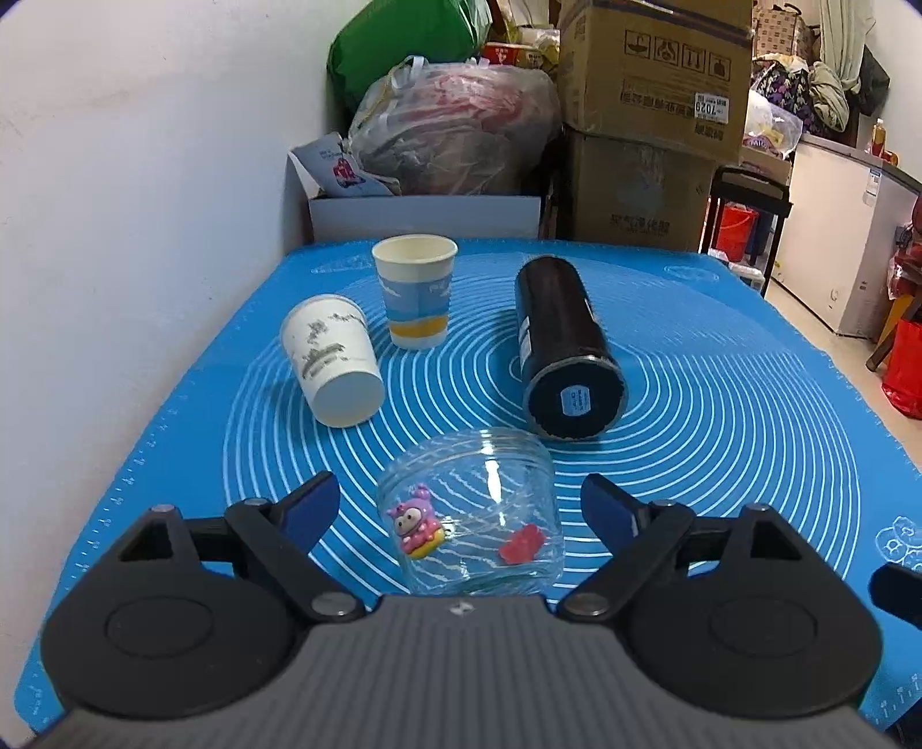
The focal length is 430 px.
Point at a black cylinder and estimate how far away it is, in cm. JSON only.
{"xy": [574, 386], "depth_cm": 25.1}
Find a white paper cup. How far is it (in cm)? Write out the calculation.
Pixel: (324, 334)
Edge pixels: (296, 377), (371, 344)
Span in the image = √((371 − 296)² + (377 − 344)²) = 82 px
Actual span ≈ 5.4 cm
Depth = focal length × actual span / span in the image = 430 × 5.4 / 82 = 28.3 cm
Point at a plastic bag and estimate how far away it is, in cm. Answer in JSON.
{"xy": [462, 128], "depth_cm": 58.2}
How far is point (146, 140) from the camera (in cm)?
24.9
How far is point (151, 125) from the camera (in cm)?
24.9
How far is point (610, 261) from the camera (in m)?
0.552
